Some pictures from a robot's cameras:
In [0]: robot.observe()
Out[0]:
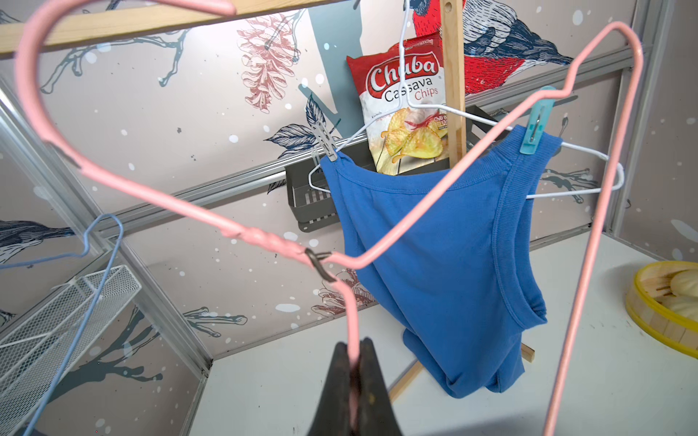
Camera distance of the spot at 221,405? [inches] About 21.7 inches.
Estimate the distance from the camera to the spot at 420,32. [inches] 19.2 inches.
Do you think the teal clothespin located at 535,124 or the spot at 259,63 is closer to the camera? That's the teal clothespin located at 535,124.
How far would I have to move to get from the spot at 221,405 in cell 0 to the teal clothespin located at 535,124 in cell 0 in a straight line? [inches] Close to 29.2 inches.
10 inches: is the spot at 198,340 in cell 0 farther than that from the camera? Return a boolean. True
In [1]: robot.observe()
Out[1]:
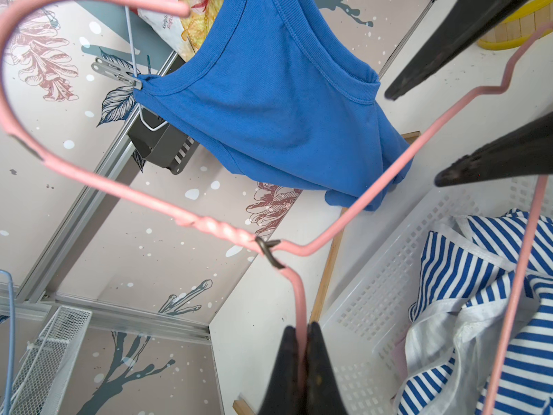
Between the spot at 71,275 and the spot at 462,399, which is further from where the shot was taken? The spot at 71,275 is deeper.
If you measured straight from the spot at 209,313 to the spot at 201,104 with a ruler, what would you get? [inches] Roughly 24.9 inches in a straight line.
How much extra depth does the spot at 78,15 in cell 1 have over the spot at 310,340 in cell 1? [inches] About 14.0 inches further away.
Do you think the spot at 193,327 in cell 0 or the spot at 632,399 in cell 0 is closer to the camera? The spot at 632,399 in cell 0 is nearer the lens.
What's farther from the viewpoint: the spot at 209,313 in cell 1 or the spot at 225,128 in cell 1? The spot at 209,313 in cell 1 is deeper.
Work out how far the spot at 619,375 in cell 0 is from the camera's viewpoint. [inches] 16.2 inches or so.
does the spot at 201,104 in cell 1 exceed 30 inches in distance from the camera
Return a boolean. False
